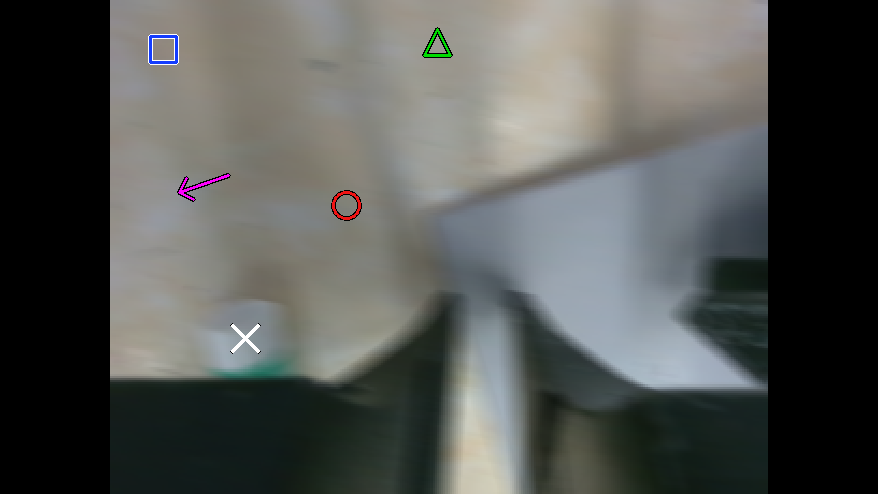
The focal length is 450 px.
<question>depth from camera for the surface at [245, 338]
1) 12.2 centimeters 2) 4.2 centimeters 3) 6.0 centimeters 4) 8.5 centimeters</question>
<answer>1)</answer>
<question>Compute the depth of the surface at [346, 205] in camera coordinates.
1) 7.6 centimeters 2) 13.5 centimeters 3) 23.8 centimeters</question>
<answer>2)</answer>
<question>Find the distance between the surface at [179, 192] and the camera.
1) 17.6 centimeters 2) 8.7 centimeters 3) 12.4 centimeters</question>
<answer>3)</answer>
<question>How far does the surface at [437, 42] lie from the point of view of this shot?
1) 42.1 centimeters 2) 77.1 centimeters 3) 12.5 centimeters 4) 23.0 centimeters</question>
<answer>3)</answer>
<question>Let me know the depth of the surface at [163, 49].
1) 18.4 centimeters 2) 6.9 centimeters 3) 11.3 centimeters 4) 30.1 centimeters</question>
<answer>3)</answer>
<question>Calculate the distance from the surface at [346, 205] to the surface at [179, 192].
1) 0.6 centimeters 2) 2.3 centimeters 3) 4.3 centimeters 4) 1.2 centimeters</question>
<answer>3)</answer>
